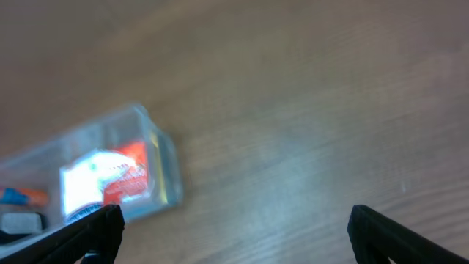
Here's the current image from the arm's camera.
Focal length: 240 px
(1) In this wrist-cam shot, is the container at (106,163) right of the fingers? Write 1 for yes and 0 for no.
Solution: 0
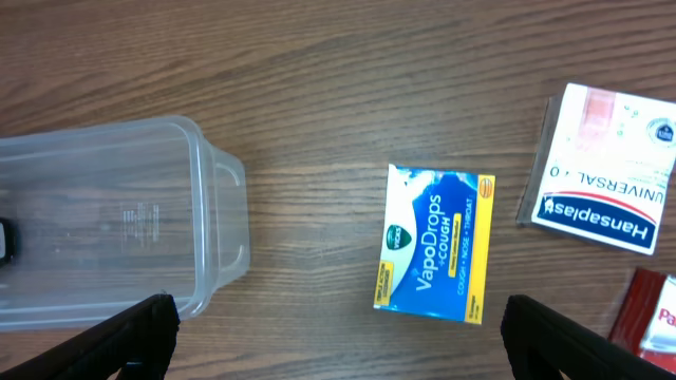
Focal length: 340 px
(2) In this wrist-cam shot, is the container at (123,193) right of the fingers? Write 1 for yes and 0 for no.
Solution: 0
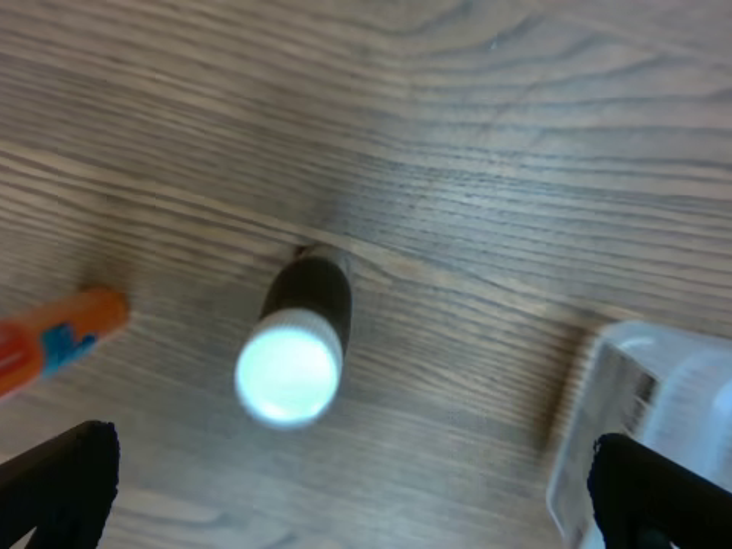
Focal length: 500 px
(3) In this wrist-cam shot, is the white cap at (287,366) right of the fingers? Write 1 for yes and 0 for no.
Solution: 0
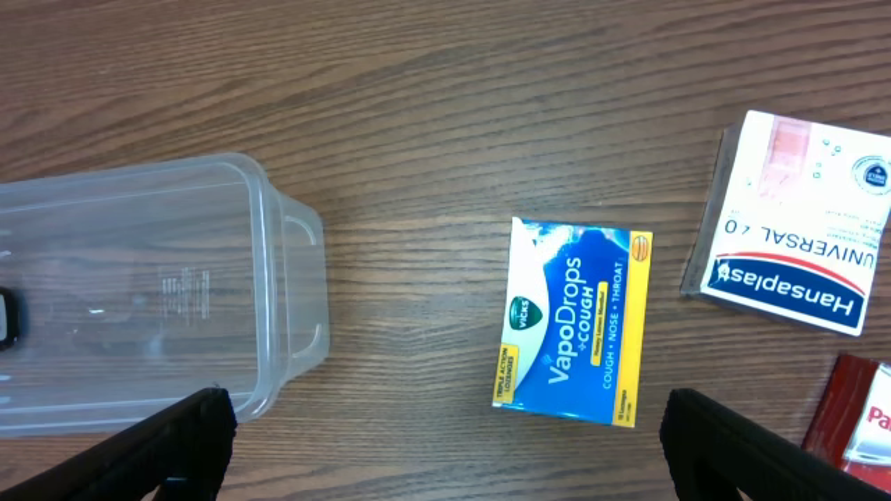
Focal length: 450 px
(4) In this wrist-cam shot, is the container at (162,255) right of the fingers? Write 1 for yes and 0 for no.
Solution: 0
